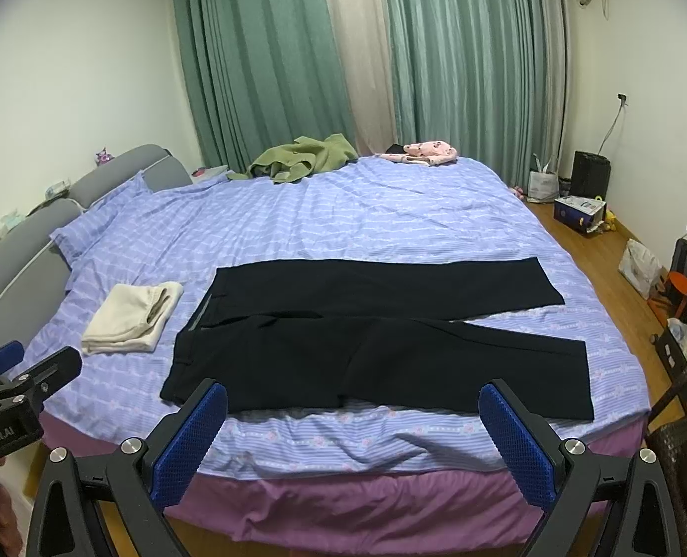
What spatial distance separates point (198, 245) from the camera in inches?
40.42

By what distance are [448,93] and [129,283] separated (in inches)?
93.90

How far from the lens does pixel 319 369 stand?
55.5cm

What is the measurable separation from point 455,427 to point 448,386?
0.266 feet

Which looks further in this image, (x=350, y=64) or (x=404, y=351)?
(x=350, y=64)

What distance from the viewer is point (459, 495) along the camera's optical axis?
38.8 cm

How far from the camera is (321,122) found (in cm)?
230.7

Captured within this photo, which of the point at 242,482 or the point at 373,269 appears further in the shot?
the point at 373,269

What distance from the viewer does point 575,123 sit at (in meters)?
1.93

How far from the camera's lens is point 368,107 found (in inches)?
85.03

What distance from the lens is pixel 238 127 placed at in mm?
2293

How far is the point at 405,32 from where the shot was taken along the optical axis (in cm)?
173.2

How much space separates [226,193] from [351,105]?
130.0cm

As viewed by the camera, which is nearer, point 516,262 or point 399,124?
point 516,262

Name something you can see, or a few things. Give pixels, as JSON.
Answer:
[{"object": "chair", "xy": [676, 437]}]

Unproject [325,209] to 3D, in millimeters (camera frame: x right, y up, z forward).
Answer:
(-67, 251, 1102)

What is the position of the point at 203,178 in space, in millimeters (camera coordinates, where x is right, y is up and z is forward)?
(-1142, 822, 2228)

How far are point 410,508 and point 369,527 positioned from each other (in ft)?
0.32
